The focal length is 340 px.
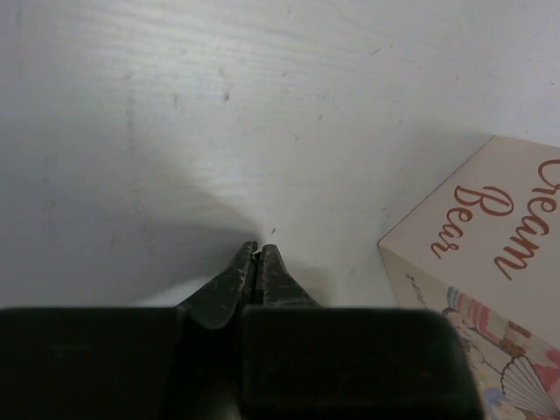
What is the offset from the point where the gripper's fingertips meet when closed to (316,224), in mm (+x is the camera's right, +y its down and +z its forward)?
(26, -11, 19)

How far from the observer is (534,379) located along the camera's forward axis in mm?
151

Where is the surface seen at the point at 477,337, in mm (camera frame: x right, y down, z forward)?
(100, 61, 167)

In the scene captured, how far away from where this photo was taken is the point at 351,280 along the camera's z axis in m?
0.202

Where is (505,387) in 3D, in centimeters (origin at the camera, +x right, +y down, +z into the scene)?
(11.6, 8.7, 17.0)

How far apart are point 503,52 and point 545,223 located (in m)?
0.098

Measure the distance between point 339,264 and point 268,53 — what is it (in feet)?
0.381

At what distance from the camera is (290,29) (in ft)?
0.397

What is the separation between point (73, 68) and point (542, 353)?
197mm

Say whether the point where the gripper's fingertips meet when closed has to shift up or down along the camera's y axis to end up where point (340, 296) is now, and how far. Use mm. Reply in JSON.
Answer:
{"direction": "down", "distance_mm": 32}

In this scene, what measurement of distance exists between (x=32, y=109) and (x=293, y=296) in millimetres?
87

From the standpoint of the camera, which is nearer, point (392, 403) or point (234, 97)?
point (392, 403)

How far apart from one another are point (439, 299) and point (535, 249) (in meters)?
0.050

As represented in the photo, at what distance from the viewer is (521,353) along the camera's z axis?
0.148 metres

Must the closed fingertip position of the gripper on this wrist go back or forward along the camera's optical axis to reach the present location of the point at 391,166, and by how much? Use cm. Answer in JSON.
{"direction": "forward", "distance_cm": 3.0}

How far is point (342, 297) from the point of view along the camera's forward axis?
0.205m

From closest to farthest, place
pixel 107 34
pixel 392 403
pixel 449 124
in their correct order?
pixel 392 403 < pixel 107 34 < pixel 449 124

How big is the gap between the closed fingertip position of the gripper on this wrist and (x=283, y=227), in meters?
0.017

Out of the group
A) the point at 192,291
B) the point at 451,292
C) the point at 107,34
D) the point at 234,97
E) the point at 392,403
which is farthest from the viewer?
the point at 451,292

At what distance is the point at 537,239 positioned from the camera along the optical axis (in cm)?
16.4

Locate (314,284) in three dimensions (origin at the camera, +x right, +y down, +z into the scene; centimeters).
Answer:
(2.2, 3.9, 18.6)

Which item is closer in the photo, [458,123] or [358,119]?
[358,119]

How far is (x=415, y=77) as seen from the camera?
0.162 m

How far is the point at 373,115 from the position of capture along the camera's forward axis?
158mm

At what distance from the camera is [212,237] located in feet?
0.459

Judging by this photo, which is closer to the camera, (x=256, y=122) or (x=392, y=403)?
(x=392, y=403)
